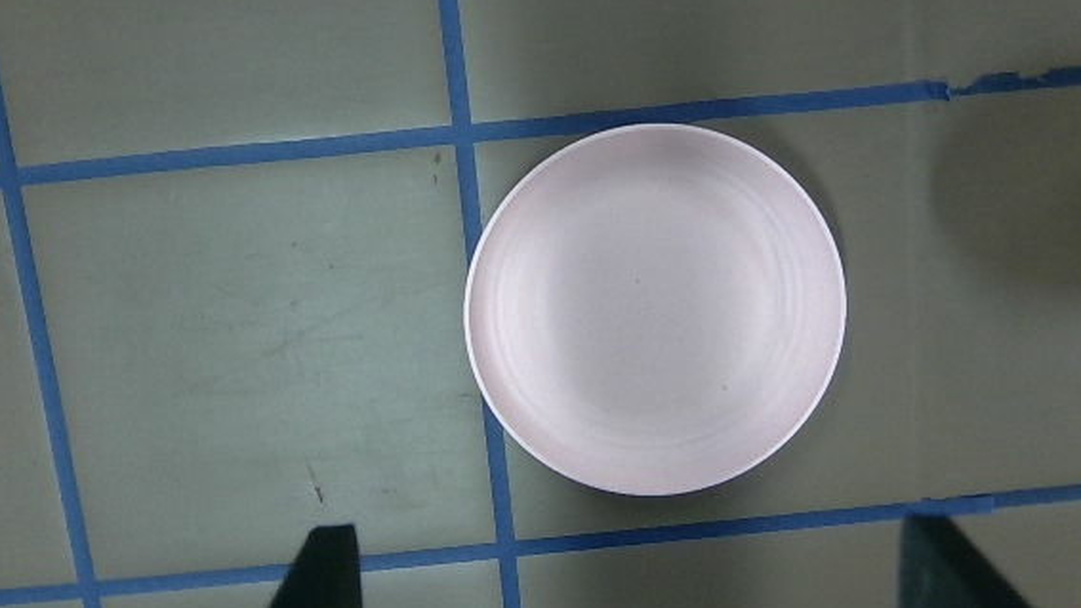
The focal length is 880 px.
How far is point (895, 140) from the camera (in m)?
0.474
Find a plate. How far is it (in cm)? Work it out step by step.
Position in the image: (656, 288)
Opposite edges: (466, 309), (845, 309)
Size in the image = 845 - 466 = 379 px
Actual size ~ 19.9 cm
Distance = focal length * actual size / size in the image = 880 * 19.9 / 379 = 46.2 cm
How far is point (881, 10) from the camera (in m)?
0.462
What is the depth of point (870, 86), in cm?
46.9
